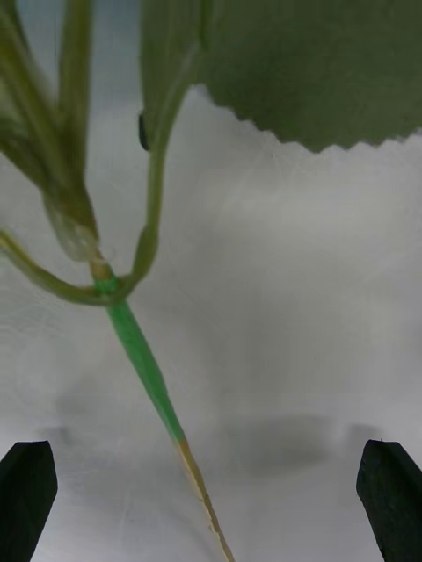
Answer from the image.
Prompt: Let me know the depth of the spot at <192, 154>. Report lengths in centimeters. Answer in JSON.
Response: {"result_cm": 8.7}

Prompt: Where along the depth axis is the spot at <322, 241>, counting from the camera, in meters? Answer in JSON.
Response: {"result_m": 0.095}

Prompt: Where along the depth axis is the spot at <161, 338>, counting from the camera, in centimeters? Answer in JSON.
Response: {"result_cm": 10.4}

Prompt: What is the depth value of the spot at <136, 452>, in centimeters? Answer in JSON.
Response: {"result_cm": 11.9}

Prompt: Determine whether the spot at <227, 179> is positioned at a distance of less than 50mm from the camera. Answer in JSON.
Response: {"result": false}

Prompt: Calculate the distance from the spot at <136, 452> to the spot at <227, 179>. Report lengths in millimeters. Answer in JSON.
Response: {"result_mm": 96}

